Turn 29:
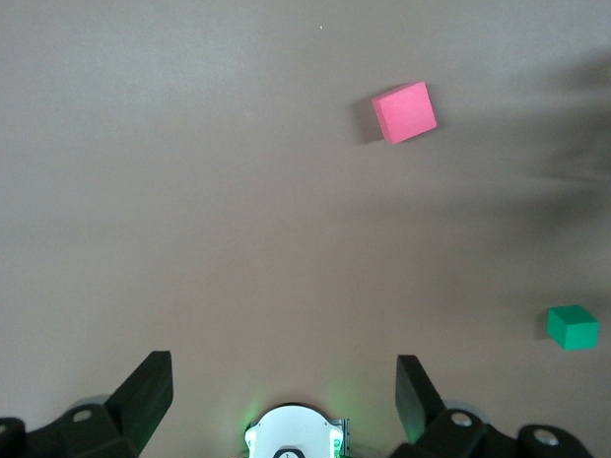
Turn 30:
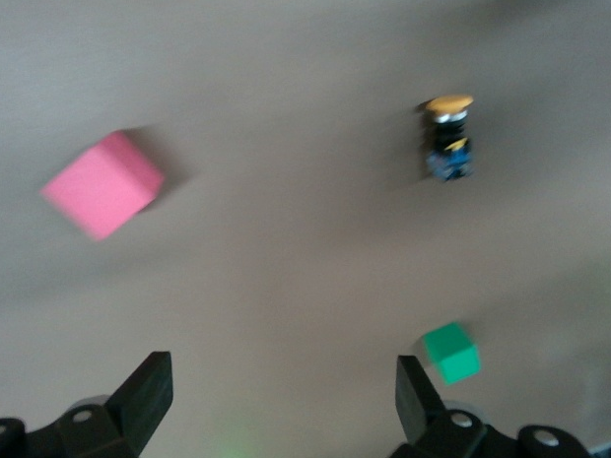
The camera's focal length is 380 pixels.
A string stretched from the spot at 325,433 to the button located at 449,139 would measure 0.454 m.
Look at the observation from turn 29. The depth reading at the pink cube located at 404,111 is 0.477 m.
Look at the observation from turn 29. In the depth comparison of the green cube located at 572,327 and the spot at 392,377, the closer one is the green cube located at 572,327.
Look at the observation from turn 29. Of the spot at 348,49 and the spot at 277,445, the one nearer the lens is the spot at 348,49.
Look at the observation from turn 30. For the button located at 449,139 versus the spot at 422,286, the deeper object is the spot at 422,286.
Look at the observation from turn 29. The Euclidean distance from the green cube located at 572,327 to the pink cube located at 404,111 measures 0.435 m.
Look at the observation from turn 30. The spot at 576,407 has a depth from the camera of 0.654 m.
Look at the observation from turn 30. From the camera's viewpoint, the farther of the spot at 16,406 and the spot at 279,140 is the spot at 16,406.
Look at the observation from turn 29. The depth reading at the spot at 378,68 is 0.514 m.
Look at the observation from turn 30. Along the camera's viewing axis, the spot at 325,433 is 0.568 m out.
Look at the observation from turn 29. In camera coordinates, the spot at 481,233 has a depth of 0.591 m.
